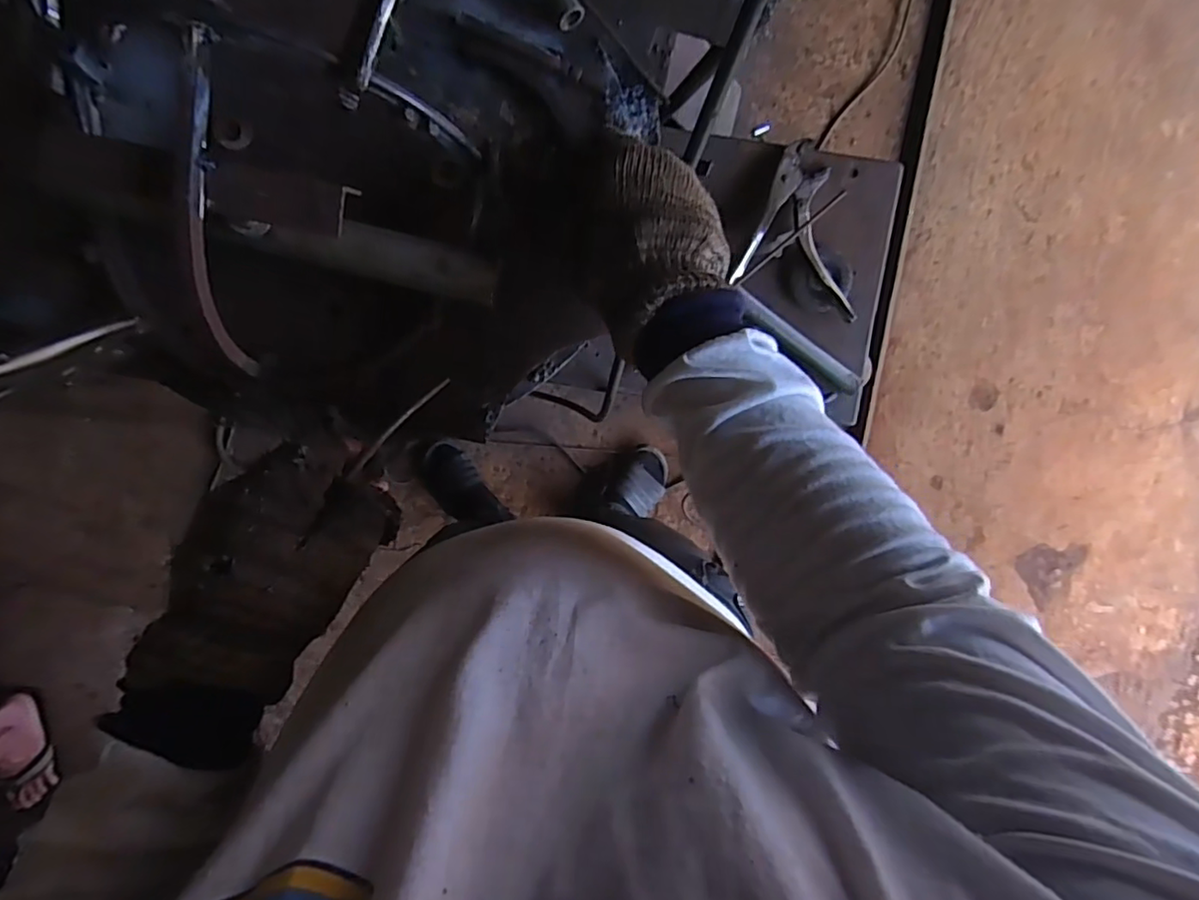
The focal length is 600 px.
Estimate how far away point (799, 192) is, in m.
0.72
